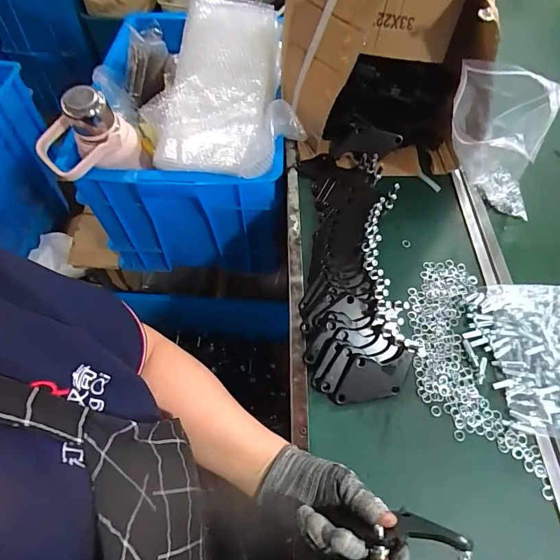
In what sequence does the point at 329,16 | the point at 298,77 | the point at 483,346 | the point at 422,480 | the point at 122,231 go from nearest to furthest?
1. the point at 422,480
2. the point at 483,346
3. the point at 329,16
4. the point at 298,77
5. the point at 122,231

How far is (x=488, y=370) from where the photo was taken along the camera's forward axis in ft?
1.595

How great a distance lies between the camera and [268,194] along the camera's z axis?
67.6 cm

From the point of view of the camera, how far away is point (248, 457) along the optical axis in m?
0.379

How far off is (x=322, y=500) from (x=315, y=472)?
0.023m

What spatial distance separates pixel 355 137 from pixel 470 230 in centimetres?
25.7

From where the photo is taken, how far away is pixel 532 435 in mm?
439

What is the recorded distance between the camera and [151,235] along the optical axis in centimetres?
78.3

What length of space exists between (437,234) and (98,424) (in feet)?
1.786

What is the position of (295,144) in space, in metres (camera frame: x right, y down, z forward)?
(0.029, -0.245, 0.703)

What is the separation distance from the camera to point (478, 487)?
42.3 cm

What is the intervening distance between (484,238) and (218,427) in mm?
491

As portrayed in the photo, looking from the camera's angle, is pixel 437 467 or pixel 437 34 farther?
pixel 437 34

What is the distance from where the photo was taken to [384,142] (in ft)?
2.240

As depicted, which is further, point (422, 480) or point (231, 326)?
point (231, 326)

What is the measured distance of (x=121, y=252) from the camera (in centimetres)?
84.2

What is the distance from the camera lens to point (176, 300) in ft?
3.496

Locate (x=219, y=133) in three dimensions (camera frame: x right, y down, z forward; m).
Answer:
(-0.098, -0.238, 0.642)

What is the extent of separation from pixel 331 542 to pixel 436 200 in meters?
0.543

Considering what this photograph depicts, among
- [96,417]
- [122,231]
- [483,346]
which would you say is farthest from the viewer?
[122,231]

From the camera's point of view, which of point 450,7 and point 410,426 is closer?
point 410,426

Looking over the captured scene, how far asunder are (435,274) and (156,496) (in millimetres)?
463

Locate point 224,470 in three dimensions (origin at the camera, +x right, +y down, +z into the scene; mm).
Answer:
(-54, 189, 386)
